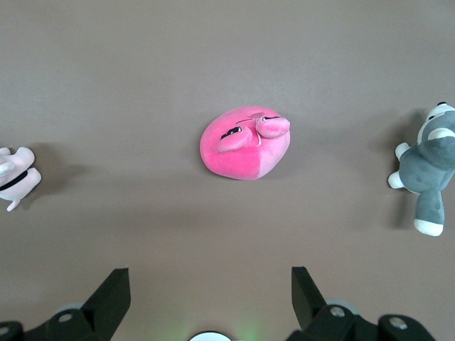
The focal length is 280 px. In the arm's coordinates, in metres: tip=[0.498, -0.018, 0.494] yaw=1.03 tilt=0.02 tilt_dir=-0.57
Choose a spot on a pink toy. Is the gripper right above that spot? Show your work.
Pink toy: pixel (244, 145)
Going straight down, the gripper lands at: (222, 173)
Gap right in the image ≈ 0.043 m
Gap up in the image ≈ 0.061 m
Image right, in the arm's axes = (cos(yaw), sin(yaw)) = (cos(1.03), sin(1.03)) = (0.515, 0.857)
Image up, in the arm's axes = (-sin(yaw), cos(yaw)) = (-0.857, 0.515)
Move = gap right × image right + gap up × image up = 0.043 × (0.515, 0.857) + 0.061 × (-0.857, 0.515) = (-0.030, 0.068) m
New position = tip + move = (0.498, -0.018) + (-0.030, 0.068) = (0.468, 0.050) m
Length of the move = √((-0.030)² + 0.068²) = 0.074 m
Lined up (within 0.02 m)? 0.074 ≥ 0.02, so no
